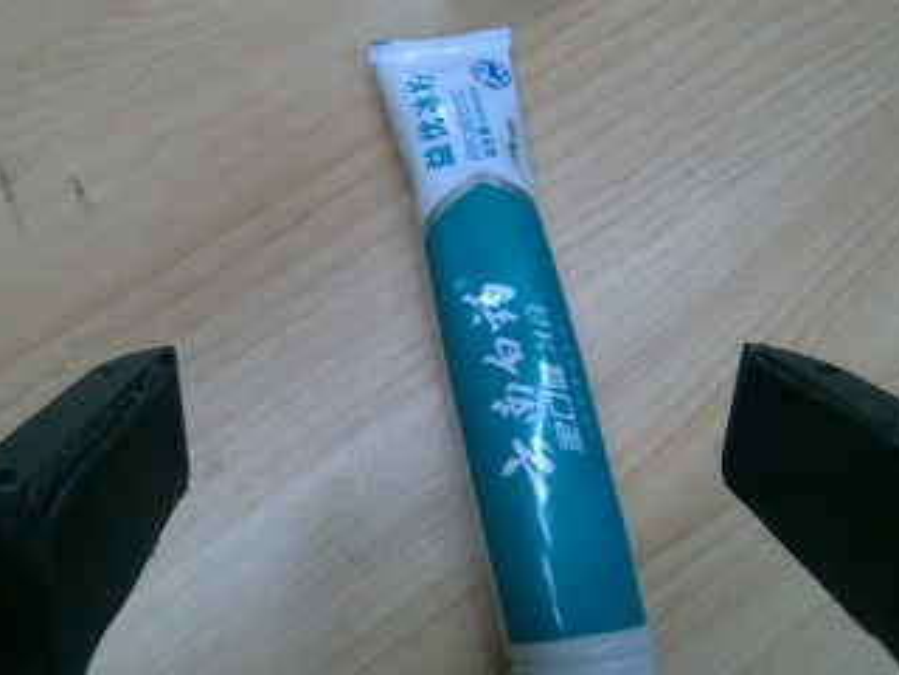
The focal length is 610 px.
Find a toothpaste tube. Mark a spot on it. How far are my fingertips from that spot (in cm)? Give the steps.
Where the fingertips would meet: at (443, 372), depth: about 11.2 cm
Toothpaste tube: at (554, 535), depth: about 12.7 cm
Forward = object depth - fingertip depth = 12.7 - 11.2 = 1.5 cm
Right of the fingertips: about 2.5 cm
Down from the fingertips: about 3.5 cm
Total distance = sqrt(forward^2 + right^2 + down^2) = sqrt(1.5^2 + 2.5^2 + 3.5^2) = 4.6 cm
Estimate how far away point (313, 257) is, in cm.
18.1
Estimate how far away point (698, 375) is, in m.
0.161
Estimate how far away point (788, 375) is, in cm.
8.1
